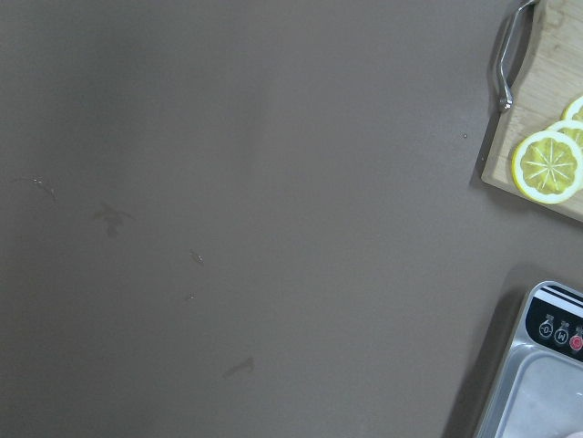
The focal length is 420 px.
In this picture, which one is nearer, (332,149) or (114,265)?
(114,265)

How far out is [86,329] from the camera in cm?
31.0

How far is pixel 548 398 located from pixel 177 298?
28.9cm

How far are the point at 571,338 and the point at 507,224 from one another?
0.10 meters

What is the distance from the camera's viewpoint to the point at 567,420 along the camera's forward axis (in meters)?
0.32

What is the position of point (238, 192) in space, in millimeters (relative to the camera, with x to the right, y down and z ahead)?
(-41, -22, 327)

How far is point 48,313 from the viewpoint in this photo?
1.007 ft

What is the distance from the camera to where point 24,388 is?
30.3 centimetres

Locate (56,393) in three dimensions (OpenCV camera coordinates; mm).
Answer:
(-170, 125, 306)

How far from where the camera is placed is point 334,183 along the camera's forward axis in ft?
1.10

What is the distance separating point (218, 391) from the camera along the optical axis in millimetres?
320

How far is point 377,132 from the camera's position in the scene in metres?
0.34

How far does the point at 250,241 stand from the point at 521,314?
0.723 ft

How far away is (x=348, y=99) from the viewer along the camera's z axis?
1.115ft

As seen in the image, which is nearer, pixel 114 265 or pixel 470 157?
pixel 114 265

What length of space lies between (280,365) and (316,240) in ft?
0.33

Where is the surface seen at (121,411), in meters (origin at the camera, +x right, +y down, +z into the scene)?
(-0.125, 0.141, 0.311)

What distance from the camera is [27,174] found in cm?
30.8

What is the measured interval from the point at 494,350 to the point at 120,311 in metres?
0.30

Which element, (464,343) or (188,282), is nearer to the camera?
(188,282)

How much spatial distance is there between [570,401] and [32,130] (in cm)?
45.0
